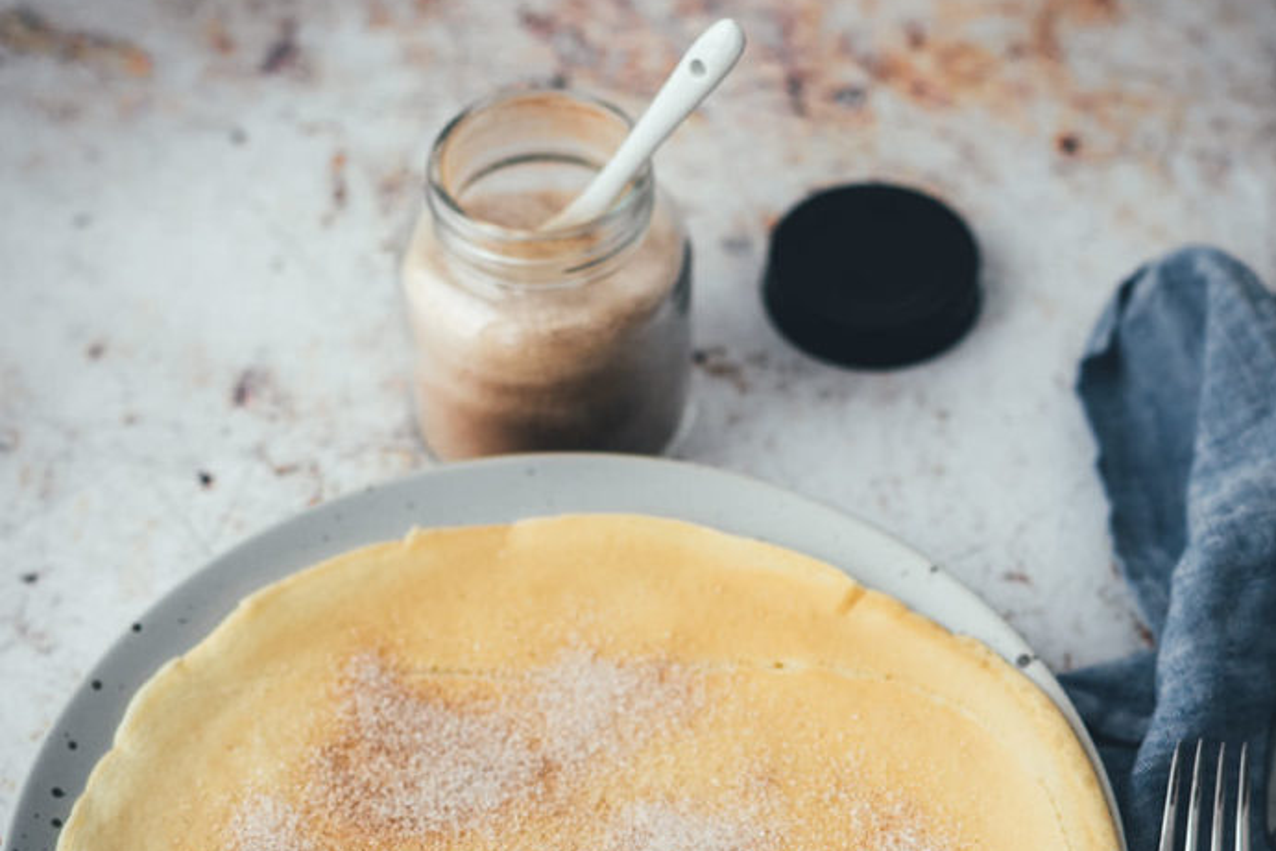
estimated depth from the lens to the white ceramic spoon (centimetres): 61.4
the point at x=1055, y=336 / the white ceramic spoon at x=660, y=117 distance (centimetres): 16.6
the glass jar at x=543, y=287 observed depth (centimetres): 63.6
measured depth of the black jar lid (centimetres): 72.6
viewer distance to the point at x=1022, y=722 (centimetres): 60.4
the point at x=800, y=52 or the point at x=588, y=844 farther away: point at x=800, y=52
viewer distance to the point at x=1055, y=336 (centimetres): 73.6
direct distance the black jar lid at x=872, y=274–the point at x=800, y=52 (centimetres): 11.5
